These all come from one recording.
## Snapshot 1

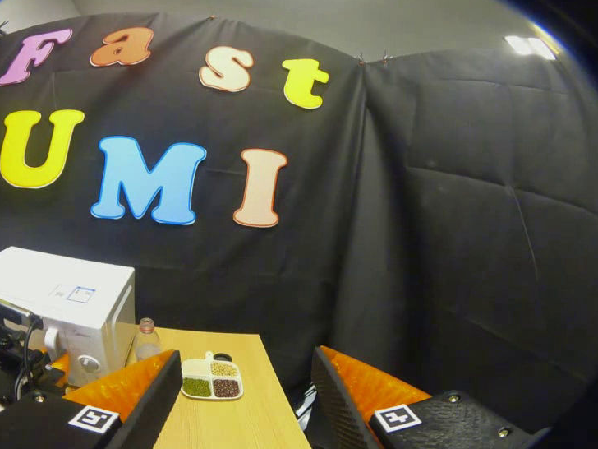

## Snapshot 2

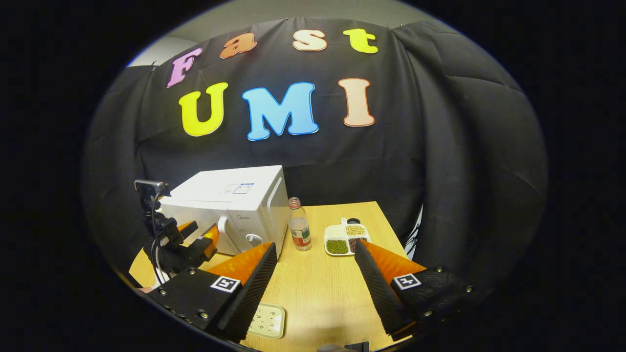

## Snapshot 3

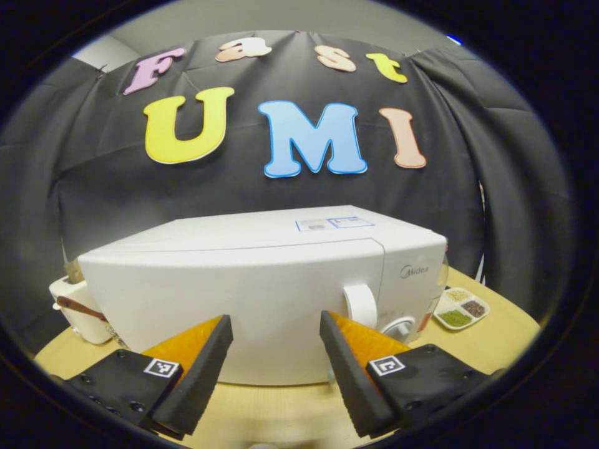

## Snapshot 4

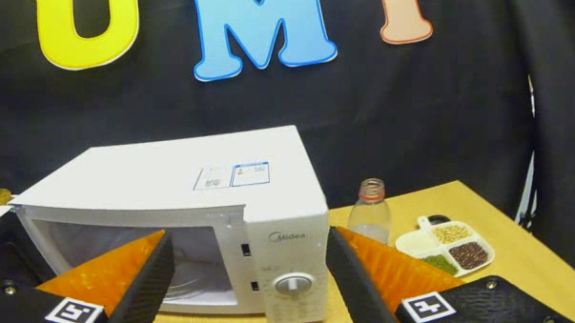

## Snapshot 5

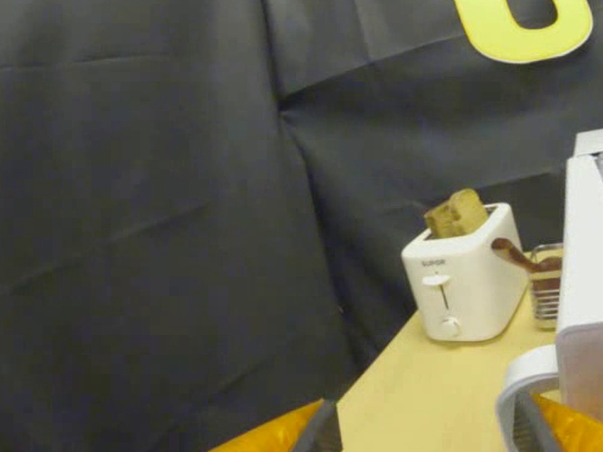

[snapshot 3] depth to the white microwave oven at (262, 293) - 0.147 m
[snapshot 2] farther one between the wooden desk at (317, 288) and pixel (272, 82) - pixel (272, 82)
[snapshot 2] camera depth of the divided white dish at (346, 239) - 0.495 m
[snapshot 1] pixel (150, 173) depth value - 0.729 m
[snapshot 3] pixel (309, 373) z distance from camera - 0.181 m
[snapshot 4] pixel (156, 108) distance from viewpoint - 0.665 m
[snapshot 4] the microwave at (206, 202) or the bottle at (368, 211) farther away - the bottle
